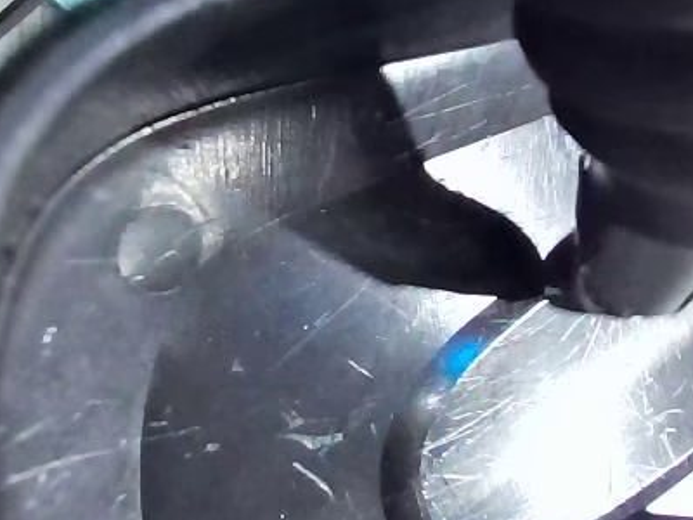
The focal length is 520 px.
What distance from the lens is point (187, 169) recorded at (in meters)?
0.083

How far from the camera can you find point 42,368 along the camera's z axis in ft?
0.255

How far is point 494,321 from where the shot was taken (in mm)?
105

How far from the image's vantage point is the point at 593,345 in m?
0.118

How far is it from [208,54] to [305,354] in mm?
48

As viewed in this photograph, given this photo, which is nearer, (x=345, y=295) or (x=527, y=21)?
(x=527, y=21)

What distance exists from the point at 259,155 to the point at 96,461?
0.050 meters

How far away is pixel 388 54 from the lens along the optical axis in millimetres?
82

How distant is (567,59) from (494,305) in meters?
0.058

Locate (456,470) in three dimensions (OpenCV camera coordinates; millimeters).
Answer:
(22, 42, 106)

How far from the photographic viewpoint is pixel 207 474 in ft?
0.288

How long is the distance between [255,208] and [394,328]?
32 mm

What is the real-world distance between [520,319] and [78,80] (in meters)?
0.085

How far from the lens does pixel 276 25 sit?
7.6 centimetres

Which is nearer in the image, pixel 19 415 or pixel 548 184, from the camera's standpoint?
pixel 19 415

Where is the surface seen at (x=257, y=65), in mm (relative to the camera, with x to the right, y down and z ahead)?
(-13, -30, 80)

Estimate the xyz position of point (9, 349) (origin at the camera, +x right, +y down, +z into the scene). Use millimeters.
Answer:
(-41, 11, 72)

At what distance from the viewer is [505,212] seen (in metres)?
0.103

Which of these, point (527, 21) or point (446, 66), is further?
point (446, 66)

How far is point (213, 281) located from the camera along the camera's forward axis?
3.31 inches
